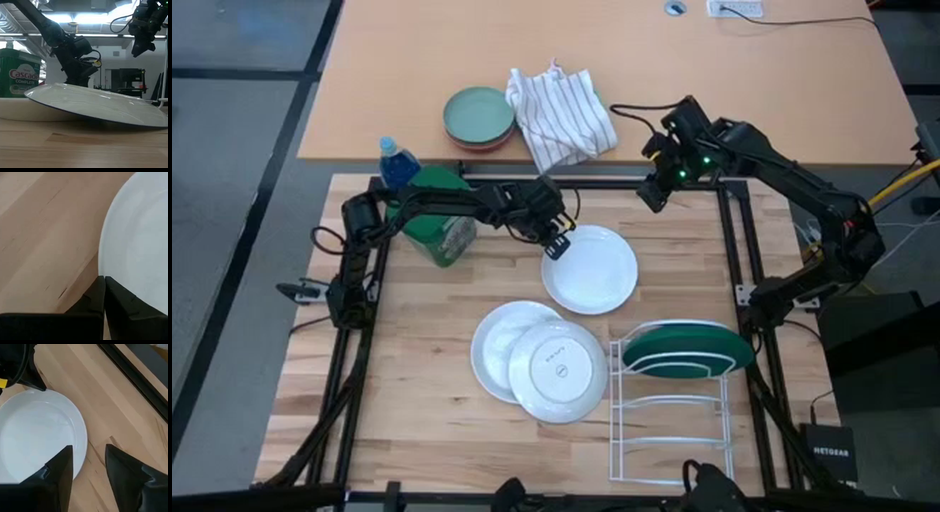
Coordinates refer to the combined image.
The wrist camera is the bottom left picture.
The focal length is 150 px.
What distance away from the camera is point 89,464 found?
0.995 feet

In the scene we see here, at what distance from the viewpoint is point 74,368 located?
348mm

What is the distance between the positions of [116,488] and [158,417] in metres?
0.25

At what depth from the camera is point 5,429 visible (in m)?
0.35

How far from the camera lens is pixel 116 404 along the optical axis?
0.32 m

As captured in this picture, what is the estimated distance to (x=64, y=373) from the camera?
351 mm

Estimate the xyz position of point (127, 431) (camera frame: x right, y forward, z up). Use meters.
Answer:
(0.084, 0.303, -0.007)

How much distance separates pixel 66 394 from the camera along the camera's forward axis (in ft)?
1.12

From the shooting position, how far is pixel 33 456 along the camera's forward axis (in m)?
0.33

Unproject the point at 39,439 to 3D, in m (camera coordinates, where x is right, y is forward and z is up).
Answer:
(-0.098, 0.330, -0.025)

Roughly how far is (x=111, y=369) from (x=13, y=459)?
29.4cm

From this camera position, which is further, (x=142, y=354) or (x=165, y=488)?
(x=142, y=354)

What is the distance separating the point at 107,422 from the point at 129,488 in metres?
0.25

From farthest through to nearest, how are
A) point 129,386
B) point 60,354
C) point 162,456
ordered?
point 60,354 → point 129,386 → point 162,456

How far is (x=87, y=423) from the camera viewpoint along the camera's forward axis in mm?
320

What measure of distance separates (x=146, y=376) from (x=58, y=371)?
0.634 ft

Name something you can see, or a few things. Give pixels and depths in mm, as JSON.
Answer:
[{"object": "plate", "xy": [33, 437], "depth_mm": 334}]

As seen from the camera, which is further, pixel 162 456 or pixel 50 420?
pixel 50 420
